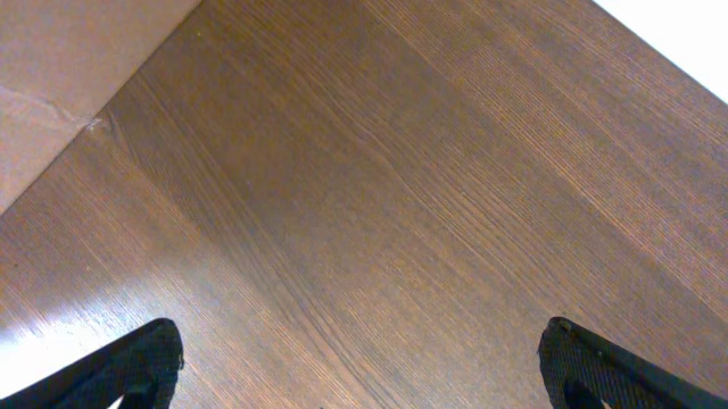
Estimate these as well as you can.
In the gripper's frame of reference, is the cardboard at x=76, y=43 up or down from the jaws' axis, and how much, in cm? Answer in JSON. Use signs: + is down.
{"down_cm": -5.8}
Give the horizontal offset in the image from the fingertips to the cardboard at x=76, y=43. Use cm. Answer in JSON. Positive means right.
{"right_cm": -26.1}
Where along the depth axis is the cardboard at x=76, y=43, counting from the camera, in cm? Answer in JSON.
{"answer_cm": 33.0}
